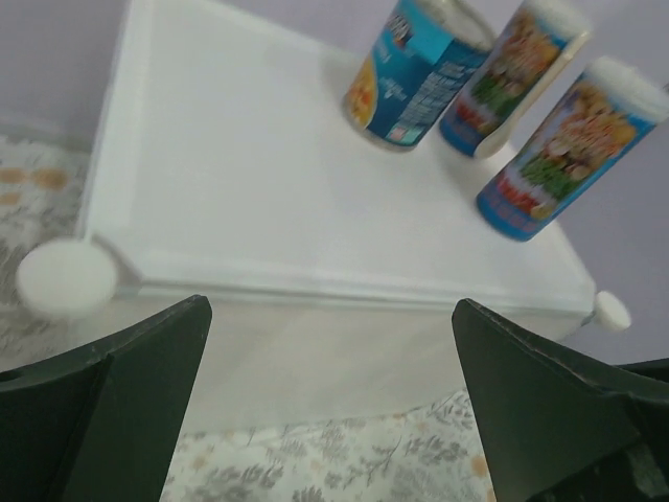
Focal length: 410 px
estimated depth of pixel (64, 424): 7cm
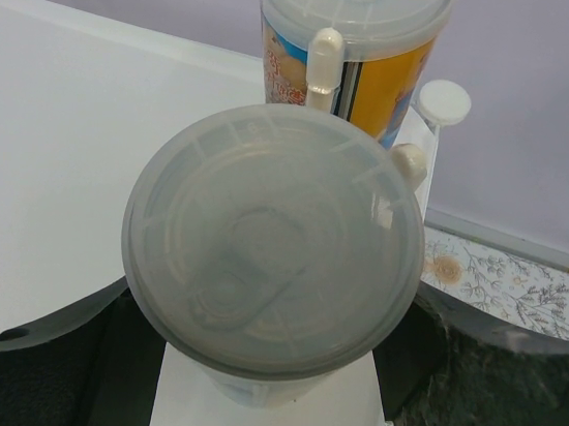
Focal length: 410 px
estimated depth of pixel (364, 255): 9cm
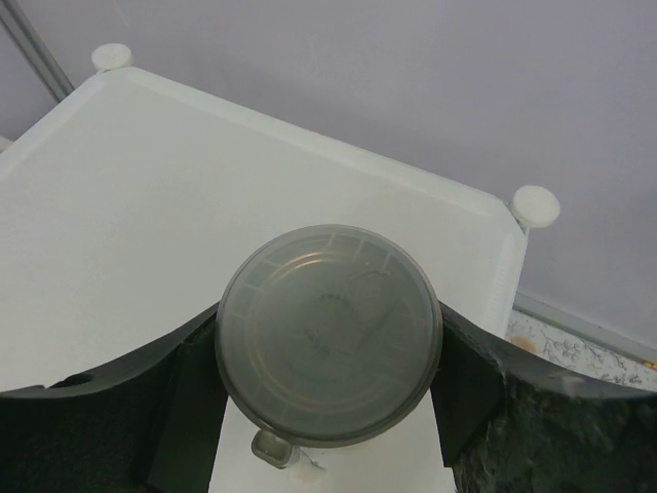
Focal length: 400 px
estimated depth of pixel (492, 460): 8cm
